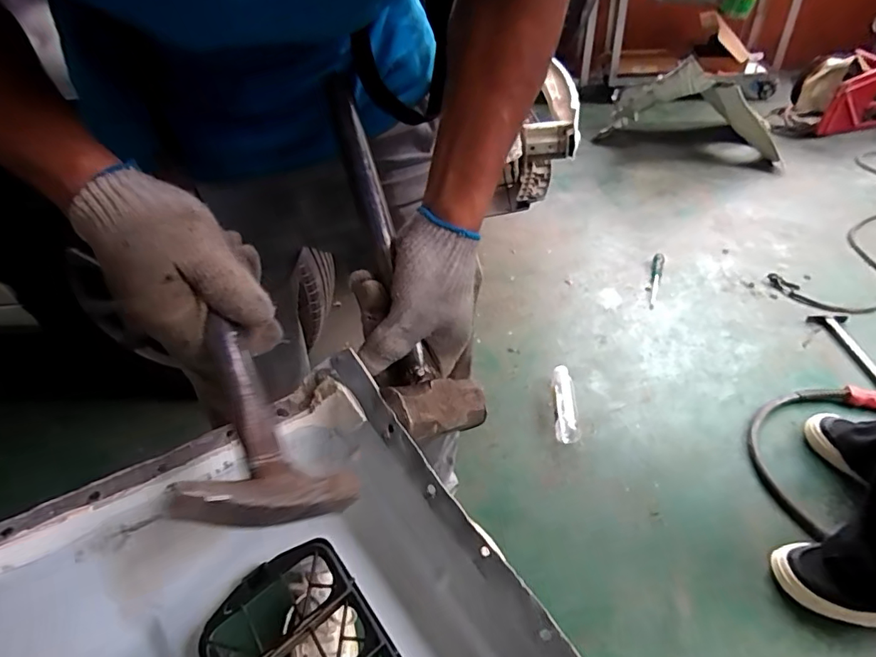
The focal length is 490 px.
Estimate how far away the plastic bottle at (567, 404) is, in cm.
113.2
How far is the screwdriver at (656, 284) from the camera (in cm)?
148.3
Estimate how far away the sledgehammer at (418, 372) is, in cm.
38.9
